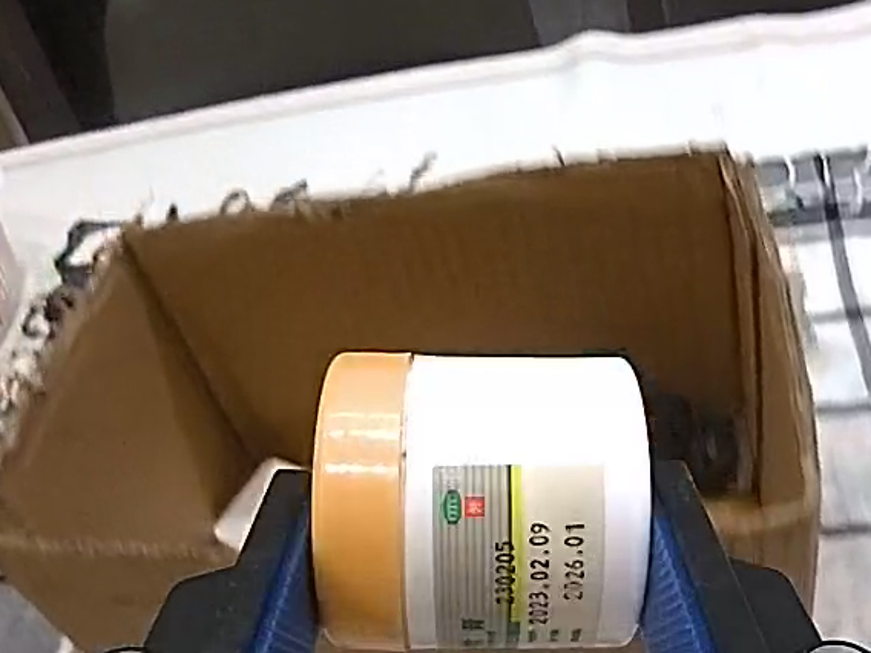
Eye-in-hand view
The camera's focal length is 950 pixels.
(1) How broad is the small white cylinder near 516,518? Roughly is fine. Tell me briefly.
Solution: Somewhere near 4 cm.
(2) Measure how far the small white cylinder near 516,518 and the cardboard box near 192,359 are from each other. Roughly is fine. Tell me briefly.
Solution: Roughly 31 cm in a straight line.
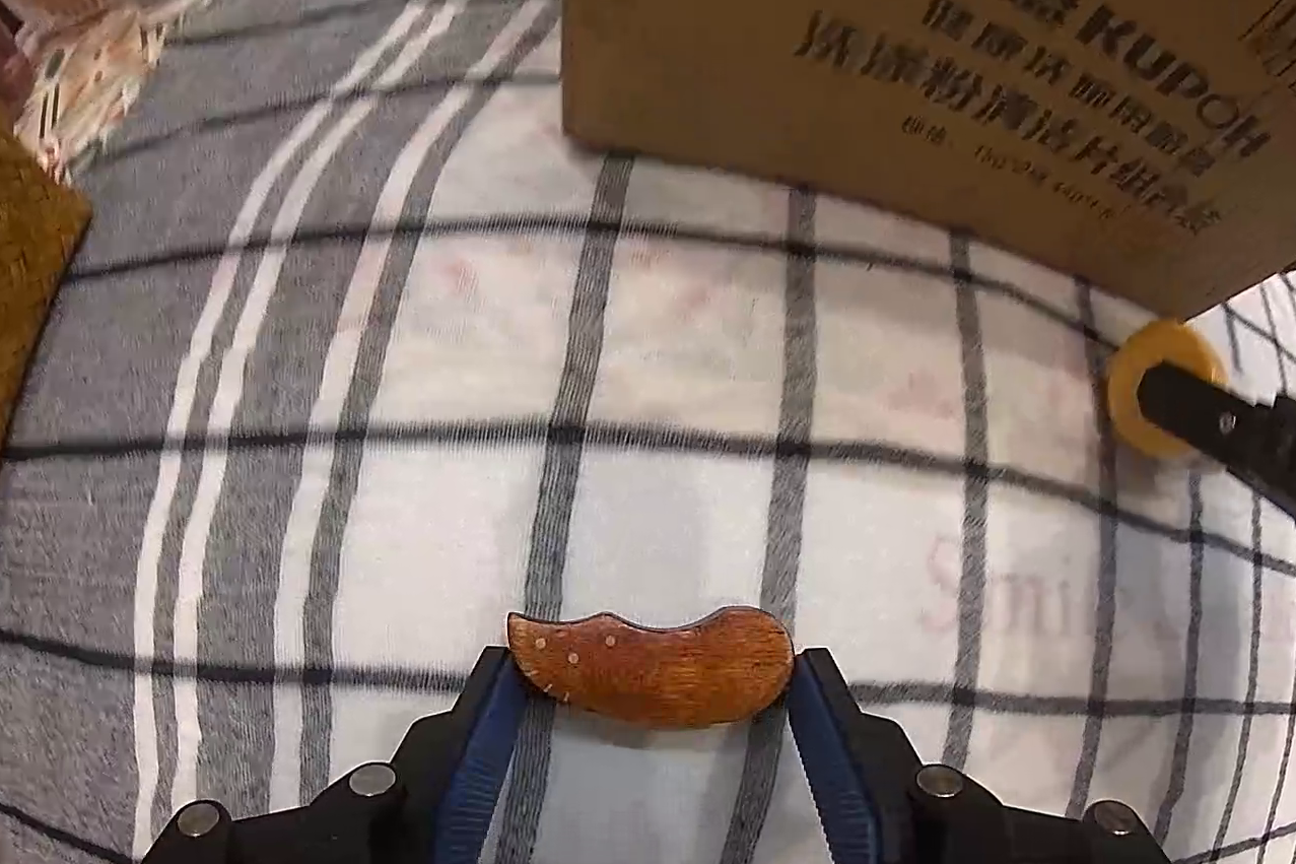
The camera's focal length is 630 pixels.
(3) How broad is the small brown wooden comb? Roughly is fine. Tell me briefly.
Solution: Somewhere near 2 cm.
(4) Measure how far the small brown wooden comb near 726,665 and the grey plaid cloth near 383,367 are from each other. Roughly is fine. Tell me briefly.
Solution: Roughly 10 cm in a straight line.
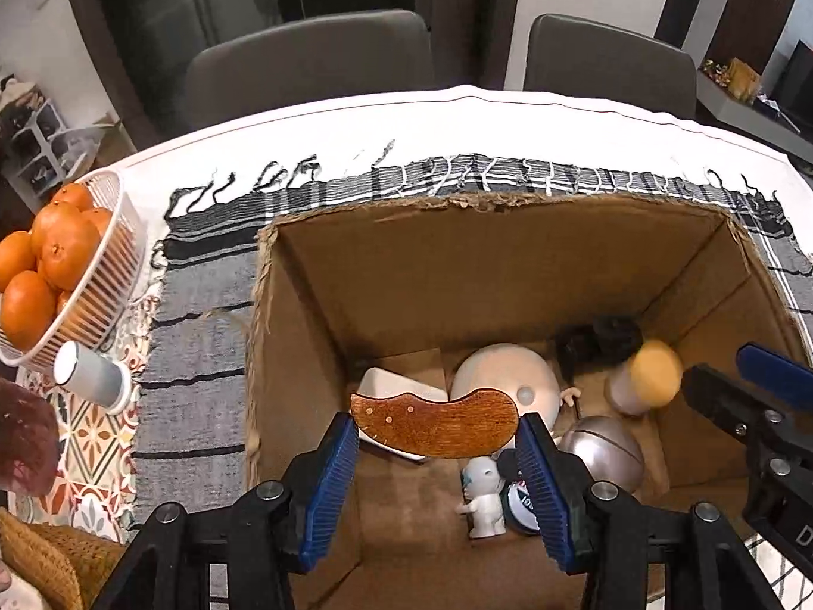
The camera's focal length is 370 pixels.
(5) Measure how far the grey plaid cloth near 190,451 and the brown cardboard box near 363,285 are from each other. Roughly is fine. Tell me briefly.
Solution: Roughly 20 cm in a straight line.
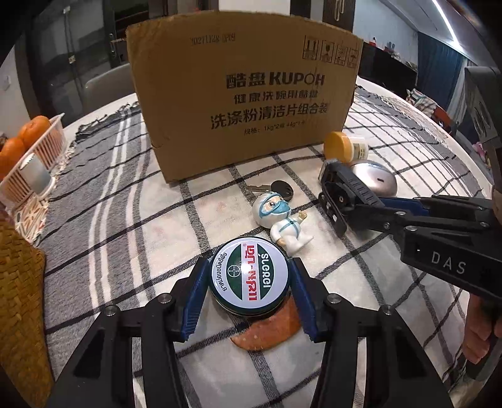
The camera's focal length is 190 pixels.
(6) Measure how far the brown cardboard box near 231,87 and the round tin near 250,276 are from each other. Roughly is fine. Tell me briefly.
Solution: Roughly 14 cm in a straight line.
